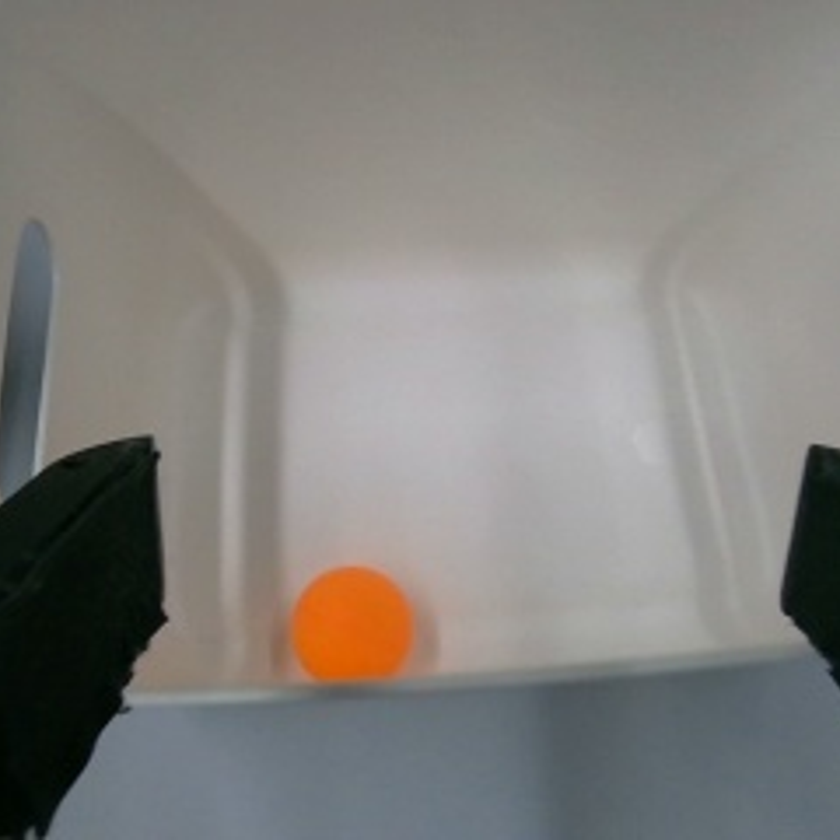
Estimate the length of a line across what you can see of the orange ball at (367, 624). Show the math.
True size ≈ 4.0 cm
Opposite edges: (292, 624), (414, 624)
Apparent size = 414 - 292 = 122 px
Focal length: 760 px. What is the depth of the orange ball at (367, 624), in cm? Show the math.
Depth = focal length × true size / apparent size = 760 × 4.0 / 122 = 24.9 cm
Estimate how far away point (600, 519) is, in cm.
29.6
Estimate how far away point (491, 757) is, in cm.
26.3
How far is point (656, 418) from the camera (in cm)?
31.2
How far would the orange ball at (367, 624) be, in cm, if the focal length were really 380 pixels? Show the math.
Depth = focal length × true size / apparent size = 380 × 4.0 / 122 = 12.5 cm
